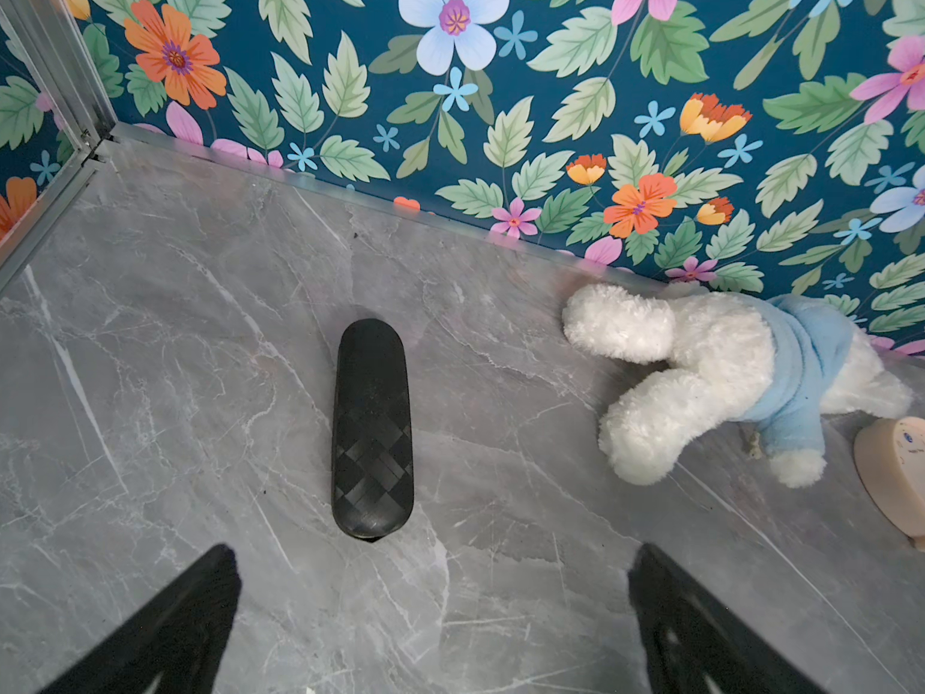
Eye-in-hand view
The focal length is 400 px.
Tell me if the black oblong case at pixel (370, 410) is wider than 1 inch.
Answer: Yes
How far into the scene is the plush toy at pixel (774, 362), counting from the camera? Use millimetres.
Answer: About 351 millimetres from the camera.
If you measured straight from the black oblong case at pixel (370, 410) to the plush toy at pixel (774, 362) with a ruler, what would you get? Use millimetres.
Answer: The distance is about 350 millimetres.
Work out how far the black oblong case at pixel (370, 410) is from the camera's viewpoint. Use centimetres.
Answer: Close to 31.2 centimetres.
